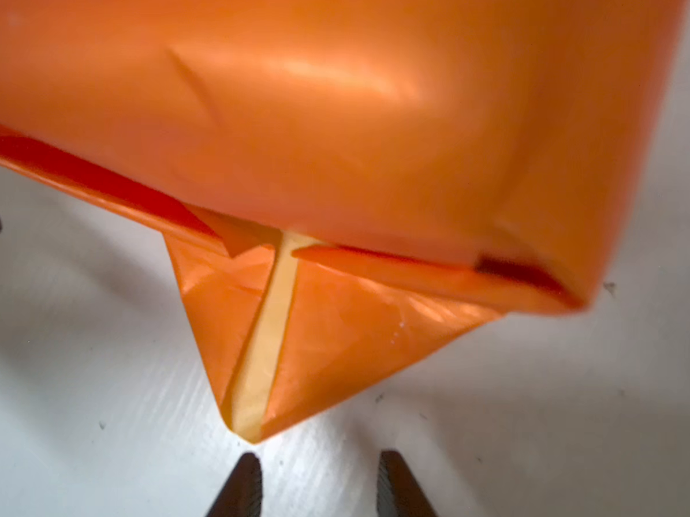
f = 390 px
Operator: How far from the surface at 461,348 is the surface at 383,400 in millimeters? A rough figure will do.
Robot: I get 28 mm.
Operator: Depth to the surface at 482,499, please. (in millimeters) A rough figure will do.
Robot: About 112 mm.
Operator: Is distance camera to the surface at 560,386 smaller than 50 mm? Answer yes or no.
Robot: No.
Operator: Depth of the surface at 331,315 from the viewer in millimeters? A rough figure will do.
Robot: It's about 127 mm away.
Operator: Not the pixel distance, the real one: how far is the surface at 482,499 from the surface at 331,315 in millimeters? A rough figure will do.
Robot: Best guess: 64 mm.
